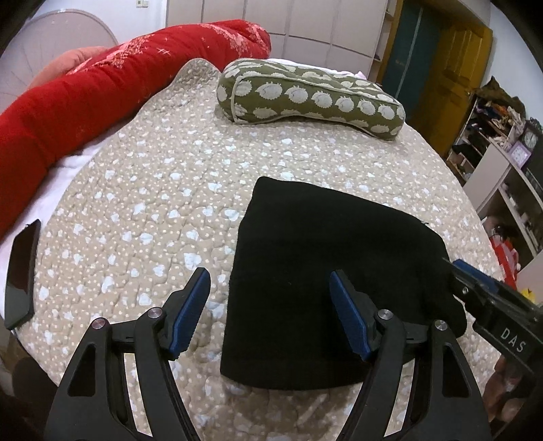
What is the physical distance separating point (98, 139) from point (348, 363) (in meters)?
0.52

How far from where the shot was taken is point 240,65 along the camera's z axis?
13.08 inches

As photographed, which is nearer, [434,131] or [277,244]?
[277,244]

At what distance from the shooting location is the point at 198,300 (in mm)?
97

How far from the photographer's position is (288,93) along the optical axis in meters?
0.31

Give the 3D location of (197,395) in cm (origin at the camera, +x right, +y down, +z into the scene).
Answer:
(-5.0, 12.3, 10.4)

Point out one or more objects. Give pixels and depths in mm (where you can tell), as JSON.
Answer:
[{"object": "quilted beige bedspread", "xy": [143, 190], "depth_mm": 221}, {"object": "black pants", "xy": [326, 271]}, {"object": "long red bolster", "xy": [112, 85]}, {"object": "dark phone", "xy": [22, 271]}]

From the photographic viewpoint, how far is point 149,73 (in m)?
0.32

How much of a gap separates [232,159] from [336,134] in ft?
0.73

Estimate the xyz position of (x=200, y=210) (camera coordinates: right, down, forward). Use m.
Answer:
(-0.071, -0.012, 0.211)

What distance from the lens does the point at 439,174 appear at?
13.79 inches

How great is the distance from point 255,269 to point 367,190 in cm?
21.5

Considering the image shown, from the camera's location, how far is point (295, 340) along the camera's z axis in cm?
10.8

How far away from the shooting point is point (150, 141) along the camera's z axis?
0.30 meters

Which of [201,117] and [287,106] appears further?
[201,117]

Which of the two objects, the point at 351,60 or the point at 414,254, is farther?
the point at 351,60

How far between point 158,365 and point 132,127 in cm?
42.2

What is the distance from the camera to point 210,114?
0.38 m
